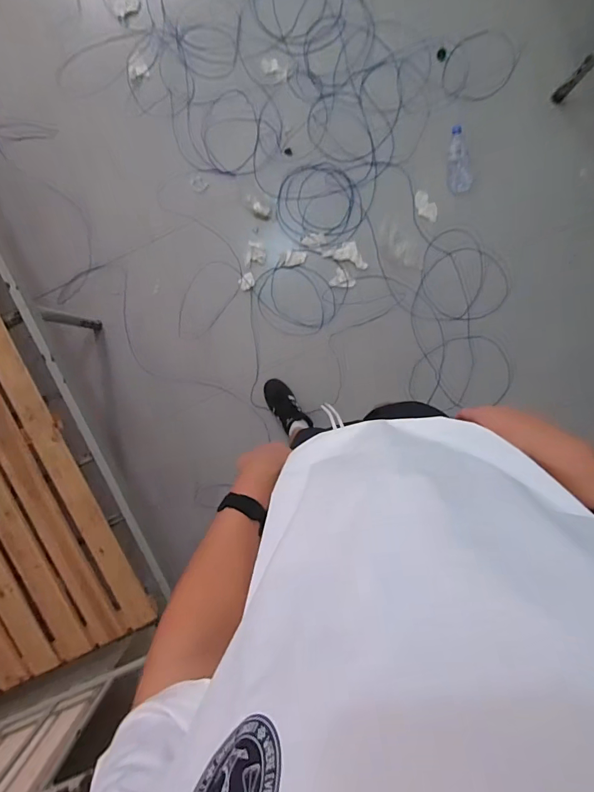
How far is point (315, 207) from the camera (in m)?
1.46
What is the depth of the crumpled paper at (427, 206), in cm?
147.4
